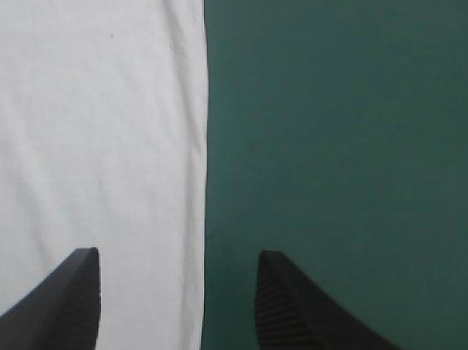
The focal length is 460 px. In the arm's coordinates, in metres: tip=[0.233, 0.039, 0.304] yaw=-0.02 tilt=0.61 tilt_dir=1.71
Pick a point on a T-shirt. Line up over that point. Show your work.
T-shirt: at (36, 118)
Going straight down, the gripper lands at: (204, 275)
Gap right in the image ≈ -0.136 m
Gap up in the image ≈ 0.120 m
Image right, in the arm's axes = (cos(yaw), sin(yaw)) = (cos(-0.02), sin(-0.02)) = (1.000, -0.020)
Image up, in the arm's axes = (-sin(yaw), cos(yaw)) = (0.020, 1.000)
Move = gap right · image right + gap up · image up = -0.136 · (1.000, -0.020) + 0.120 · (0.020, 1.000) = (-0.134, 0.123) m
Goal = tip + move = (0.233, 0.039) + (-0.134, 0.123) = (0.099, 0.162) m
Distance to move = √((-0.134)² + 0.123²) = 0.182 m
Lined up before the move (within 0.02 m)? 0.182 ≥ 0.02, so no
